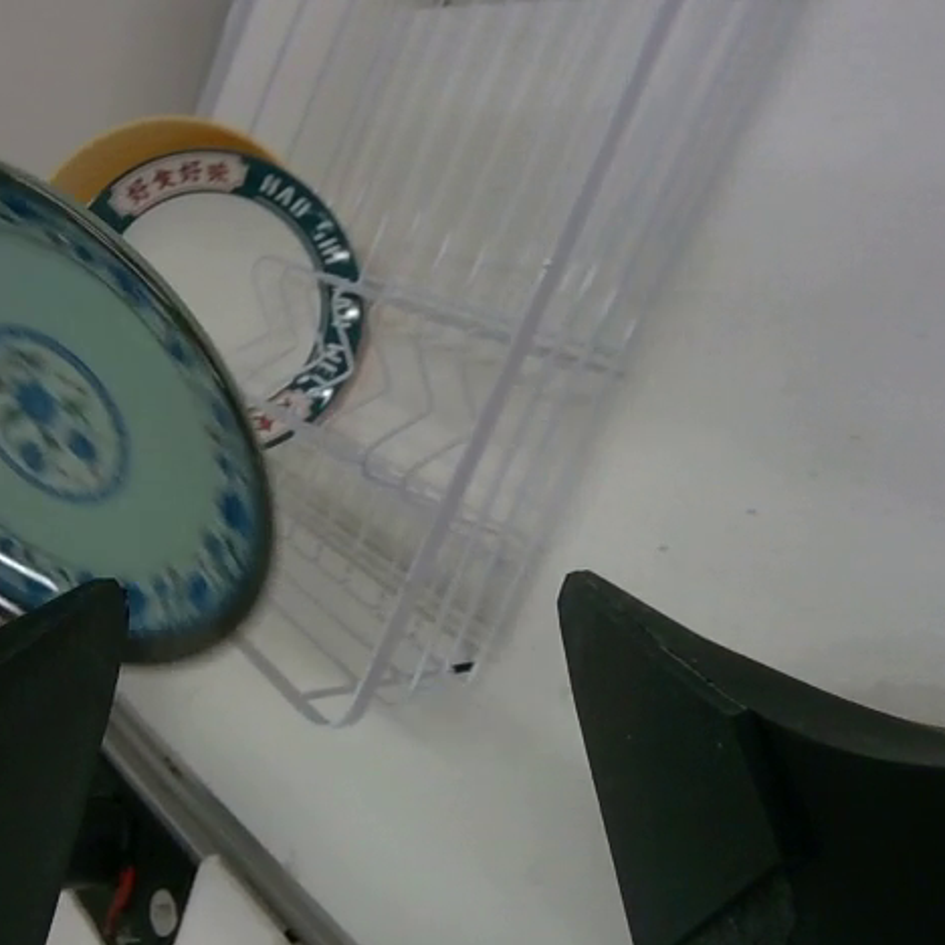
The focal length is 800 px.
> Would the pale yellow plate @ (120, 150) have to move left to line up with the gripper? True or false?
false
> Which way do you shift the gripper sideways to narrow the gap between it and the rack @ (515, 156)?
right
